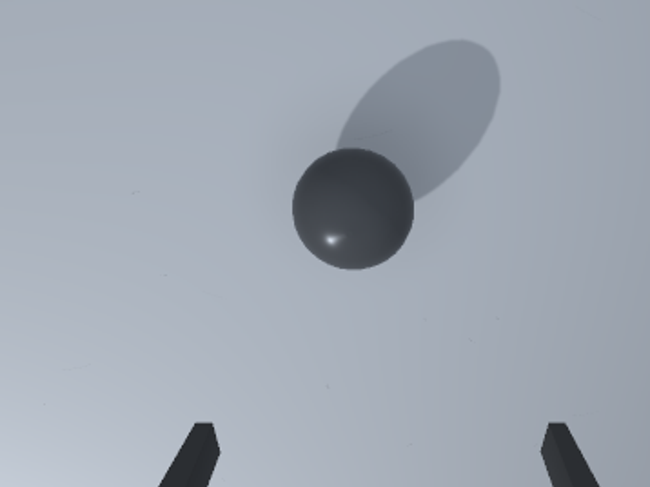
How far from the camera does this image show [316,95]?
0.714ft

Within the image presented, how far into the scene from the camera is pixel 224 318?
284 millimetres

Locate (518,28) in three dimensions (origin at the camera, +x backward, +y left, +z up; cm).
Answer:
(-19.0, -9.0, 10.0)

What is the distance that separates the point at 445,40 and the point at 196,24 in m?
0.114

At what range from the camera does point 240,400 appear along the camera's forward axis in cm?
31.3

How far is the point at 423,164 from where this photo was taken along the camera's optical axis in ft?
0.734

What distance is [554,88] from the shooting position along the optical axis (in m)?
0.198

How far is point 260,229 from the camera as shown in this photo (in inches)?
9.98

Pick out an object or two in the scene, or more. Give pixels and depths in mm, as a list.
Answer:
- ball [353,208]: 181 mm

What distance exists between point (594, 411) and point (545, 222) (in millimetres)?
159

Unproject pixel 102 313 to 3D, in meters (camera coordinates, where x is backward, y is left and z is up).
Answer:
(-0.293, 0.132, -0.043)

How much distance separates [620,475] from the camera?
11.98 inches

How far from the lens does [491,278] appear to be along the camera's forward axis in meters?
0.247
